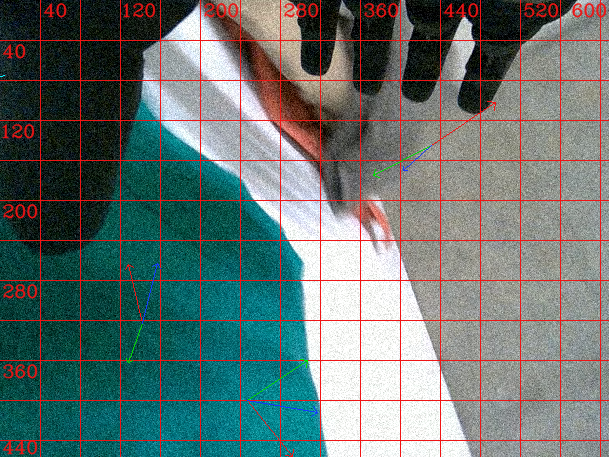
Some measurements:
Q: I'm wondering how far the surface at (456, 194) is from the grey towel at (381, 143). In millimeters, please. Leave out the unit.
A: 357
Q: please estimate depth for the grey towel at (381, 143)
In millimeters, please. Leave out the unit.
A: 417
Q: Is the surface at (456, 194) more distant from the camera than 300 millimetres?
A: yes
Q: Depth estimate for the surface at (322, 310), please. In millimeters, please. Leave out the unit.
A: 321
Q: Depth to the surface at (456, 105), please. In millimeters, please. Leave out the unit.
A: 800
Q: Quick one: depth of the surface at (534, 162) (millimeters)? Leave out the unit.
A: 650
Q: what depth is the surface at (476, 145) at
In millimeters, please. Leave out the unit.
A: 730
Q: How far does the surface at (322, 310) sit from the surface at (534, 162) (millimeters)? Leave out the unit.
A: 542
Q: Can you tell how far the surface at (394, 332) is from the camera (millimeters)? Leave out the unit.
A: 465
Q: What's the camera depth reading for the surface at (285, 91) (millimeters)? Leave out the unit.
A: 426
